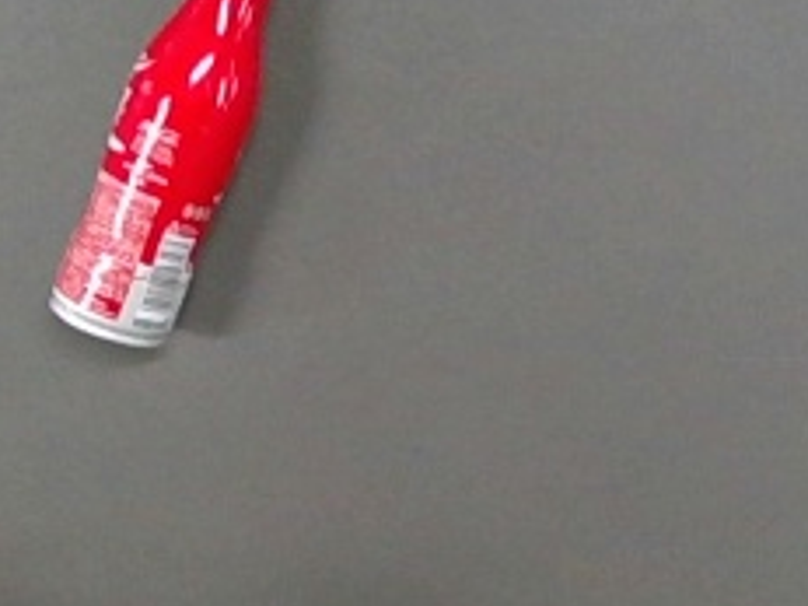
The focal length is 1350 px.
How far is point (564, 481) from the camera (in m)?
0.63
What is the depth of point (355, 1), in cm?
58.4
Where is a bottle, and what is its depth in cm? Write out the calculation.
Location: (194, 85)
Edges: (120, 100), (241, 147)
Size in pixels = √((241 - 120)² + (147 - 100)²) = 130 px
Real size ≈ 5.1 cm
Distance from the camera = focal length × real size / size in pixels = 1350 × 5.1 / 130 = 53.0 cm
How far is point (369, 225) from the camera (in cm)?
60.3
